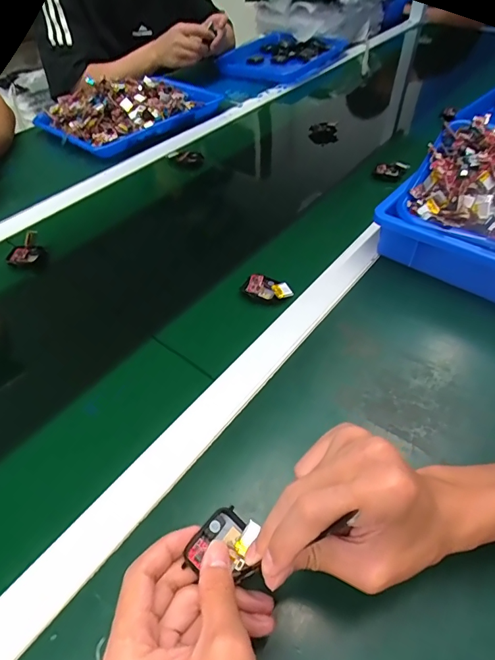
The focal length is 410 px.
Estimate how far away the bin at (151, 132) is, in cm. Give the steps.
Endpoints: (34, 123), (222, 96)
Real size ≈ 39.1 cm
Size in pixels = √((222 - 34)² + (123 - 96)²) = 190 px
Distance from the camera = focal length · real size / size in pixels = 410 · 39.1 / 190 = 84.4 cm
